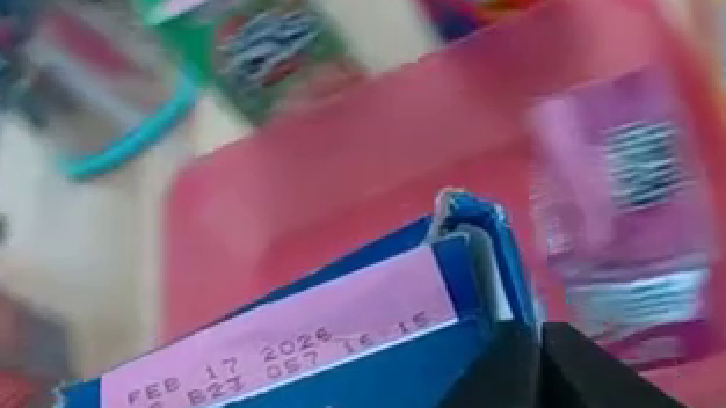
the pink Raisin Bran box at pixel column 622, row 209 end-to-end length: 3.7 in
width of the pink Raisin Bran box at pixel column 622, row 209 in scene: 1.9 in
